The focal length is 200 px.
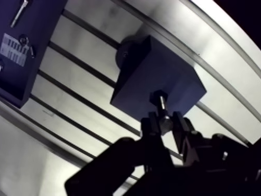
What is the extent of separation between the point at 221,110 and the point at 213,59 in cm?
8.7

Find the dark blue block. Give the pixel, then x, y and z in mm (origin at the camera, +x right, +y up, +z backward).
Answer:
(154, 73), at (23, 24, -194)

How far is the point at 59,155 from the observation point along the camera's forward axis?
35.1cm

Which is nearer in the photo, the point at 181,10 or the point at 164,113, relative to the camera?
the point at 164,113

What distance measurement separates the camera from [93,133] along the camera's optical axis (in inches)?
13.24

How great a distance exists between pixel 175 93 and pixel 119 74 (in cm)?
8.3

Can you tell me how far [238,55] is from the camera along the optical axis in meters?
0.244

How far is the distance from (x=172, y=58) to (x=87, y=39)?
0.114m

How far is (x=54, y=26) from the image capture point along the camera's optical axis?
0.241 metres

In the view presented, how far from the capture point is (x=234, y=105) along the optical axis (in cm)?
28.2

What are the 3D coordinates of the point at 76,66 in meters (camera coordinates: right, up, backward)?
(-0.076, 0.044, -0.272)

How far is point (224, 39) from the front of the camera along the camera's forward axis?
0.777ft

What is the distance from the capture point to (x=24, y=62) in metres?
0.265

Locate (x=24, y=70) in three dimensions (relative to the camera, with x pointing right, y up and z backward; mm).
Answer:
(-161, 42, -272)

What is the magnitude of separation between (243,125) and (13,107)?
1.335 ft

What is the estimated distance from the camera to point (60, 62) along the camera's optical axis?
270 mm

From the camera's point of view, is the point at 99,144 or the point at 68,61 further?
the point at 99,144

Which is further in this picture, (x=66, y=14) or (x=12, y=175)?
(x=12, y=175)
